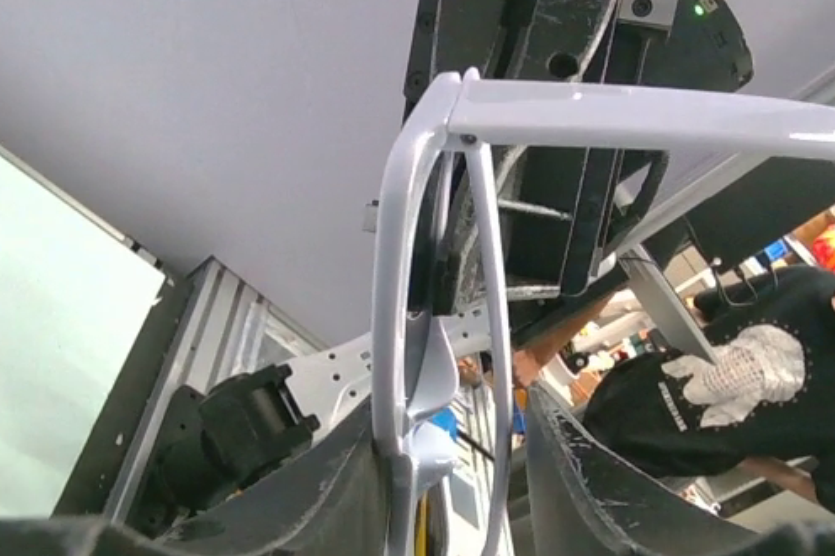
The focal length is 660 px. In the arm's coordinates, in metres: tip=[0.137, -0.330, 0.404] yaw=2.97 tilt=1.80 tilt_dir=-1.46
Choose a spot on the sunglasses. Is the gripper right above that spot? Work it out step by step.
Sunglasses: at (398, 341)
Spot straight below the gripper: below the picture
Error right in the picture ≈ -0.028 m
Error up in the picture ≈ -0.024 m (as if seen from straight overhead; perspective puts the point's pixel above the landing spot)
Picture right, in the arm's axes = (cos(yaw), sin(yaw)) = (cos(2.97), sin(2.97)) = (-0.985, 0.171)
Picture up, in the arm's axes = (-sin(yaw), cos(yaw)) = (-0.171, -0.985)
Move = error right * picture right + error up * picture up = -0.028 * (-0.985, 0.171) + (-0.024) * (-0.171, -0.985) = (0.032, 0.019) m
New position = tip + move = (0.137, -0.330) + (0.032, 0.019) = (0.169, -0.311) m
Distance to move = sqrt(0.032^2 + 0.019^2) = 0.037 m
Lined up (within 0.02 m)? 0.037 >= 0.02, so no
